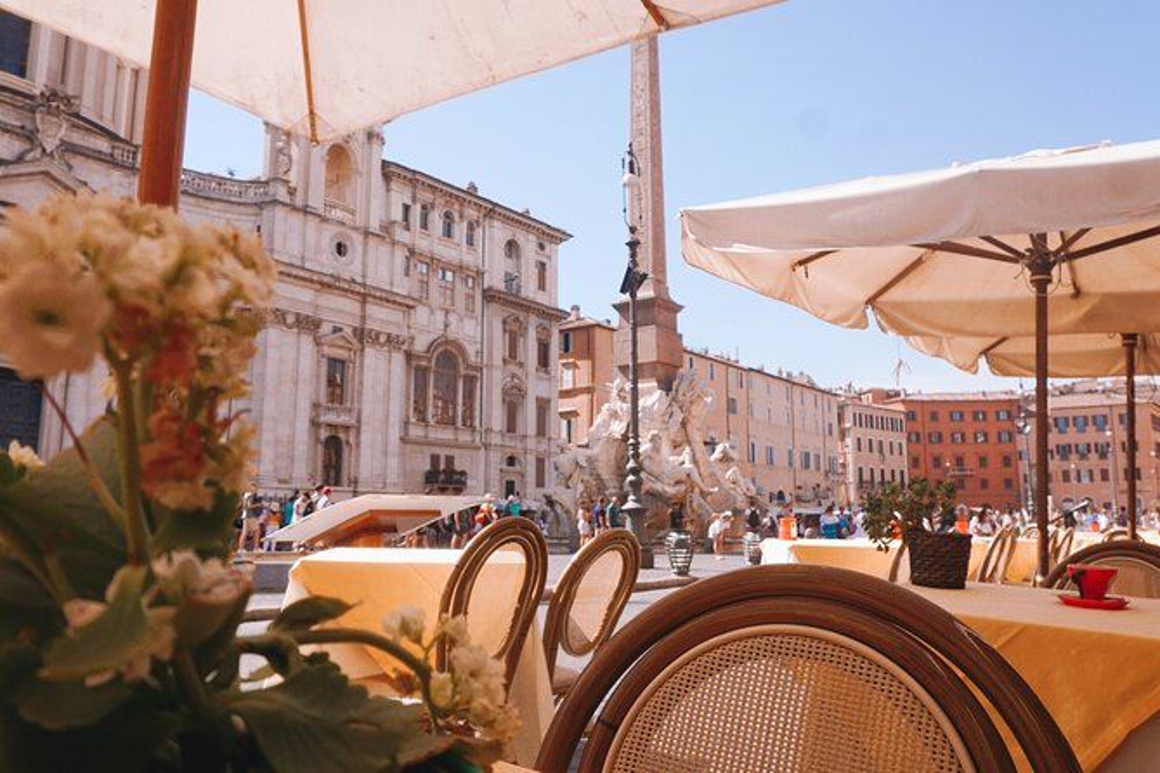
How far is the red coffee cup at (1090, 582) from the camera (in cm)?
231.1
